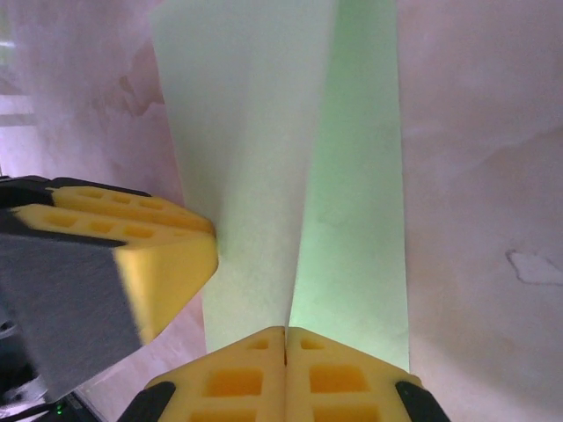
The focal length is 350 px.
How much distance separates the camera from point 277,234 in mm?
123

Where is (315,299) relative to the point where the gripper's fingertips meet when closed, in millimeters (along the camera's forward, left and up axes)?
(24, -11, 7)

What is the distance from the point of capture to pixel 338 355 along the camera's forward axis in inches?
2.89

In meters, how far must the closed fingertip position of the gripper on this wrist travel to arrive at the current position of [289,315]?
0.04

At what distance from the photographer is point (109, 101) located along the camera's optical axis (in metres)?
0.18

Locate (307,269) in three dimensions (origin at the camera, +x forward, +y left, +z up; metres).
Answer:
(0.117, -0.009, -0.018)

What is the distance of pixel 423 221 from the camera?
0.09 metres

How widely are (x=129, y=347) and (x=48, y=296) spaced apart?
0.03 m

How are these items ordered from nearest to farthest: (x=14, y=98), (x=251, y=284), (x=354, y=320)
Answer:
(x=354, y=320) < (x=251, y=284) < (x=14, y=98)

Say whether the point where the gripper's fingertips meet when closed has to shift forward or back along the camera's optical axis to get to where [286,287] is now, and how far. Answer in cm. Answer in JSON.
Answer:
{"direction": "forward", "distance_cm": 3.2}

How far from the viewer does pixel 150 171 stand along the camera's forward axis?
0.17 meters

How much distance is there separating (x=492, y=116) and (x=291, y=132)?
55 mm

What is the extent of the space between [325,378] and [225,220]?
3.21 inches

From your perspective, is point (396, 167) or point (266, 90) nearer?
point (396, 167)

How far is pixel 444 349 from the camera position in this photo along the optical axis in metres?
0.09

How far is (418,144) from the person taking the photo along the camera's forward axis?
8.4 centimetres

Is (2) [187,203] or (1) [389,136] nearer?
(1) [389,136]

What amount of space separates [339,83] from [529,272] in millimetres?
65

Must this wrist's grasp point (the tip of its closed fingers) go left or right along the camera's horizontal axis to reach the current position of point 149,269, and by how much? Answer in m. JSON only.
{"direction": "left", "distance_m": 0.041}

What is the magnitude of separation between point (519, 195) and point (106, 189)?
0.15m

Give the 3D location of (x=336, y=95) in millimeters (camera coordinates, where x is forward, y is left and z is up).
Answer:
(96, -15, 33)

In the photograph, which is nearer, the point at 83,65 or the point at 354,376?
the point at 354,376

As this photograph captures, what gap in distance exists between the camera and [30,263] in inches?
3.69

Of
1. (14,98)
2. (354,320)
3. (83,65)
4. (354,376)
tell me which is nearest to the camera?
(354,376)

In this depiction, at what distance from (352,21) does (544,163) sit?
0.06 metres

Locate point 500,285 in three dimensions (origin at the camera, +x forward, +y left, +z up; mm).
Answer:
(80, -51, -16)

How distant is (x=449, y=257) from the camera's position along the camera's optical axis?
0.09 metres
